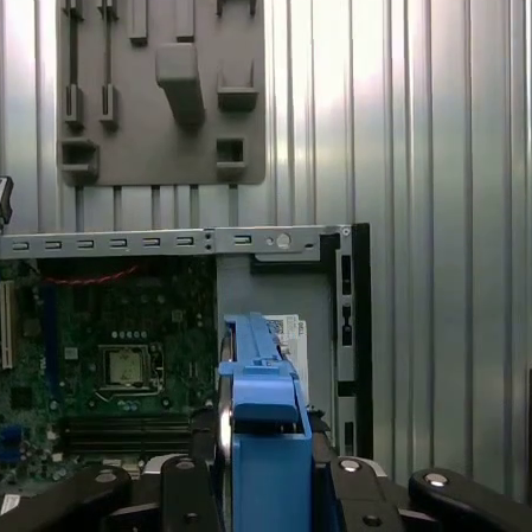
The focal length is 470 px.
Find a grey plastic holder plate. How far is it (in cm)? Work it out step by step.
Location: (134, 143)
Edges: (59, 78), (264, 75)
Apparent size = √((264 - 59)² + (78 - 75)²) = 205 px
True size ≈ 20.6 cm
Depth = focal length · true size / apparent size = 470 · 20.6 / 205 = 47.2 cm
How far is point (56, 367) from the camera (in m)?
0.47
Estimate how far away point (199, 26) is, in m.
0.47
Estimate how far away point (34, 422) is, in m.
0.47
